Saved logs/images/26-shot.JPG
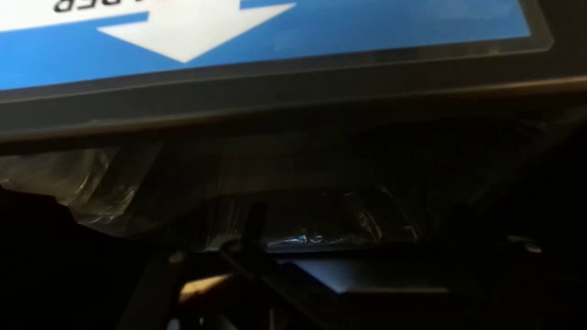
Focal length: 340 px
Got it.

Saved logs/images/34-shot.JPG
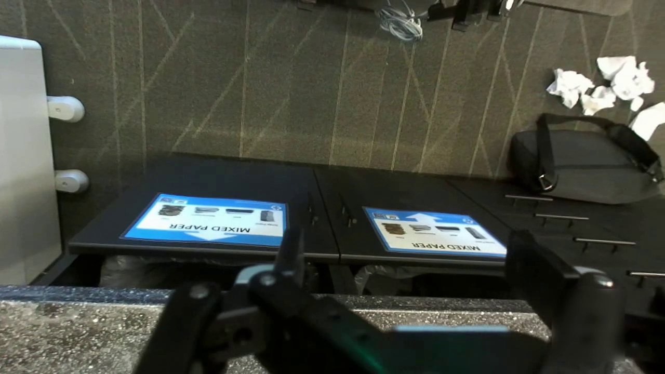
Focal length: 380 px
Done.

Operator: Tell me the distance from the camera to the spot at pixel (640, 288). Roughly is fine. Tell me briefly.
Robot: Depth: 31 in.
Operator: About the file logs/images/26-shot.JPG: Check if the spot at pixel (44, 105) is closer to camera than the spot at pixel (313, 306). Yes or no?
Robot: no
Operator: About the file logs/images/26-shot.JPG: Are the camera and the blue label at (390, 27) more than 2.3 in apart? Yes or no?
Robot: yes
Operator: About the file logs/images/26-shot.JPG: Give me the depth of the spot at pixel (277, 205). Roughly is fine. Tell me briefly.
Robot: About 21 in.
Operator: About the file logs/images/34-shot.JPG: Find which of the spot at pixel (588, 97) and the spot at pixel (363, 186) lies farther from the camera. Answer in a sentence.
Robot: The more distant is the spot at pixel (588, 97).
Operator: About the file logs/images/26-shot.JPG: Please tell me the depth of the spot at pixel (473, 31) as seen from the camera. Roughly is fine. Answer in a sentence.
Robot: It's roughly 5 in from the lens.
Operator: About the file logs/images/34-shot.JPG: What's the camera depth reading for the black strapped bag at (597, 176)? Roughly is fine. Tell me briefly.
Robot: Roughly 47 in.
